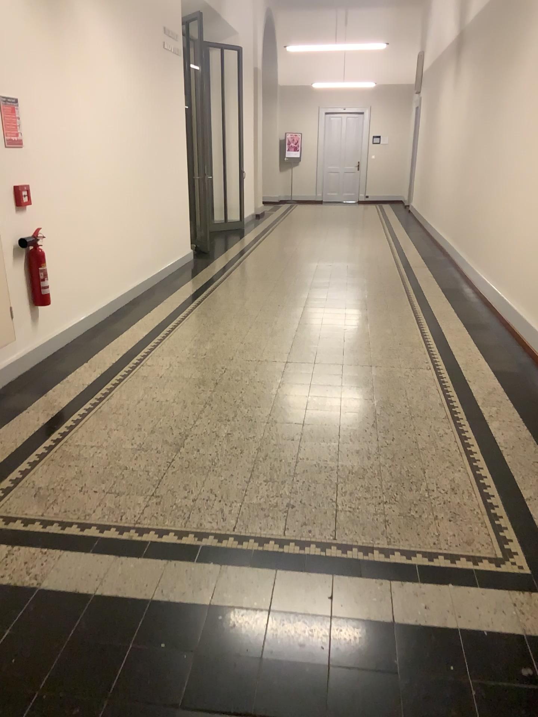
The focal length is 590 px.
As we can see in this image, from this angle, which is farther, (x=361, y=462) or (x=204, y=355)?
(x=204, y=355)

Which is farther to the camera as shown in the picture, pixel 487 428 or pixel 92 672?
pixel 487 428

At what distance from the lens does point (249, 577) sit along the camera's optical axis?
2104 millimetres

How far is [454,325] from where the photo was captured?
4973 mm

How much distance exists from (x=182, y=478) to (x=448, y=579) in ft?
4.02

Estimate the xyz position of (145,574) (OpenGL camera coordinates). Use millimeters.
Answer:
(-434, -794, -2113)

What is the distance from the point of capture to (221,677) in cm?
170

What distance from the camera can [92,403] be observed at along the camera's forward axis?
3.53 meters

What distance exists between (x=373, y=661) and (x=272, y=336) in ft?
10.4

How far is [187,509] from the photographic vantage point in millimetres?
2496

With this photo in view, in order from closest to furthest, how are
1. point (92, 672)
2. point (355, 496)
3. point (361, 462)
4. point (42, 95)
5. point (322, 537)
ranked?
point (92, 672), point (322, 537), point (355, 496), point (361, 462), point (42, 95)

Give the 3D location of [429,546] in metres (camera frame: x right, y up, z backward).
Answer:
(0.62, -0.75, -2.28)

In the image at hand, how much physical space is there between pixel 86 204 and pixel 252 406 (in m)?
2.40

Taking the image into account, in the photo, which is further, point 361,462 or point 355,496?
point 361,462

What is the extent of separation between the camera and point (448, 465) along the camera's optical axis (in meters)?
2.85

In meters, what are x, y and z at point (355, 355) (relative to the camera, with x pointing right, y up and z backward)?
(0.64, -0.04, -4.30)

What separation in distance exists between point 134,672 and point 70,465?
4.32 feet

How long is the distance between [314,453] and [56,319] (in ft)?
8.11

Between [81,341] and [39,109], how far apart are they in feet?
5.55

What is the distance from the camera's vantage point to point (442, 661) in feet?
5.77

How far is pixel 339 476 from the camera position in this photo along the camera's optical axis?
276cm

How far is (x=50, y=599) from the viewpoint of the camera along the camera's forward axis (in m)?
2.00

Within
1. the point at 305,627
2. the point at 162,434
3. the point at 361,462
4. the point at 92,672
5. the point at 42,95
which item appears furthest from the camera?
the point at 42,95
